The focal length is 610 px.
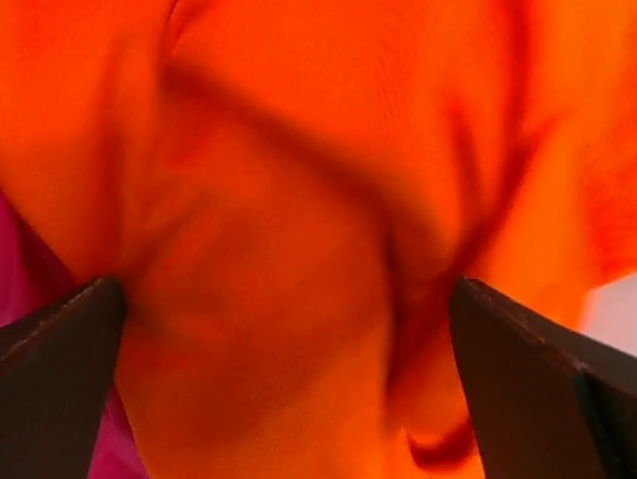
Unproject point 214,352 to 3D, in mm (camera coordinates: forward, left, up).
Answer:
(146, 25, -27)

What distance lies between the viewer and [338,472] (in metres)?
0.163

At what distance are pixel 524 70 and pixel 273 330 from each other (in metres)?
0.085

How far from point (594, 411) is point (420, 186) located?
69mm

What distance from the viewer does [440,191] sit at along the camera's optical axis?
0.470 ft

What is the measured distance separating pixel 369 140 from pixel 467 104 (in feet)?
0.081

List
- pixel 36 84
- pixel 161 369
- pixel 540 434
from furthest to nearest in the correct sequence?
1. pixel 161 369
2. pixel 36 84
3. pixel 540 434

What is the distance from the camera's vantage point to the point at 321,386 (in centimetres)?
15.5

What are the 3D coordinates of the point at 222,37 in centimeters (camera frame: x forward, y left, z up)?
(12.7, 2.0, 4.3)

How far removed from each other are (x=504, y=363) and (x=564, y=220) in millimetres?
56

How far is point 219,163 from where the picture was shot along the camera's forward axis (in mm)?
136

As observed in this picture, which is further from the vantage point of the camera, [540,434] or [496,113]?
[496,113]

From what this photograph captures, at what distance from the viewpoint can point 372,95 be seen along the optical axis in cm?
13.2

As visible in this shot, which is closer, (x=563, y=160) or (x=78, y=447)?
(x=78, y=447)

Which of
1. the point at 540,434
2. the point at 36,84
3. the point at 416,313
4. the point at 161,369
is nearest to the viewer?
the point at 540,434

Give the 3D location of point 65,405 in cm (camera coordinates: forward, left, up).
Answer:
(10.9, 4.6, -3.0)

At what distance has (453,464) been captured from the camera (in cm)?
18.0

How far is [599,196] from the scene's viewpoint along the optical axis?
0.171 meters

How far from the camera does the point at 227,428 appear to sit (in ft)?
0.498

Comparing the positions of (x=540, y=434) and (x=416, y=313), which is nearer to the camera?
(x=540, y=434)

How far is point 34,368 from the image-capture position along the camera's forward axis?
3.75 inches

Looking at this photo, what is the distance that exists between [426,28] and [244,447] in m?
0.109

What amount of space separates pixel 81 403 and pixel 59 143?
0.056m
